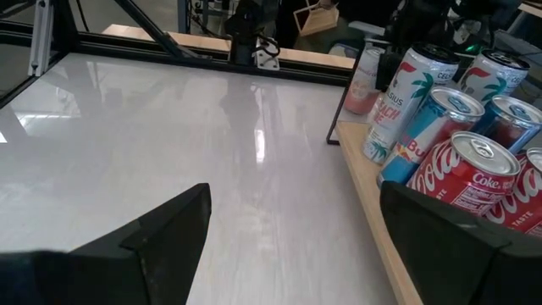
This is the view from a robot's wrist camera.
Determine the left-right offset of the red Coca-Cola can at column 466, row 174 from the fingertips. I'd say 14.6cm right.
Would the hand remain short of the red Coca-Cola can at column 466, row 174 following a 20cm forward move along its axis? no
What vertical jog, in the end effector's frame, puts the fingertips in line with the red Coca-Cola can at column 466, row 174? You'd move 3.7cm down.
